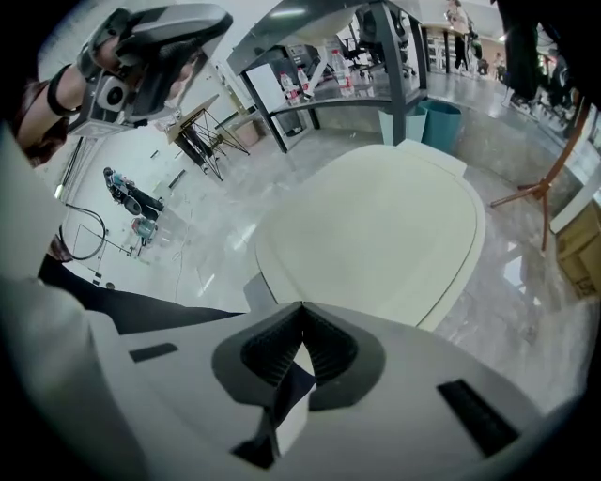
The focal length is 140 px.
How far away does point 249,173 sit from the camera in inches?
49.14

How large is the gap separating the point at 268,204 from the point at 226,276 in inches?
20.18

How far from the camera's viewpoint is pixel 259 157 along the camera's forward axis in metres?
1.346

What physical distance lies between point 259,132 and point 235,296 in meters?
2.051

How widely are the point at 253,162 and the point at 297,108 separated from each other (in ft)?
2.651

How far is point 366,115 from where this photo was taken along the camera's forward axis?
0.808 meters

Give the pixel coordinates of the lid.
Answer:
(380, 236)

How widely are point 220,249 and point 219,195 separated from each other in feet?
2.294

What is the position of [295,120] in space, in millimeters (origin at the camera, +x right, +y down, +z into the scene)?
(-73, -1214, 1260)

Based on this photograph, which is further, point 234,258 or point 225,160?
point 225,160

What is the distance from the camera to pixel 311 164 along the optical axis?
3.058 feet

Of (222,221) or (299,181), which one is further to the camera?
(222,221)

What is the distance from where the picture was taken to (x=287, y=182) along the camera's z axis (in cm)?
92.7

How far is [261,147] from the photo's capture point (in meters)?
1.481

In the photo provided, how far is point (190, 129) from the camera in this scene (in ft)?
5.405

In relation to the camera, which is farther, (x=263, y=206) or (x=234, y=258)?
(x=263, y=206)

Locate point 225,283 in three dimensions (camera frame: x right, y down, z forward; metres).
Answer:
(-0.431, 0.270, 0.722)

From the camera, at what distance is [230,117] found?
338.0 centimetres
